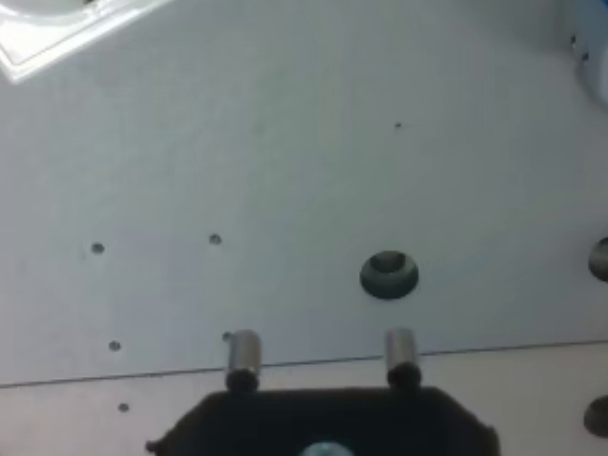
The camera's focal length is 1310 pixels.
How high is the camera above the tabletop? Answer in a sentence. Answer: The camera is at 0.347 m.
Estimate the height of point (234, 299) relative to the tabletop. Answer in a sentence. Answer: Its height is 0.000 m.
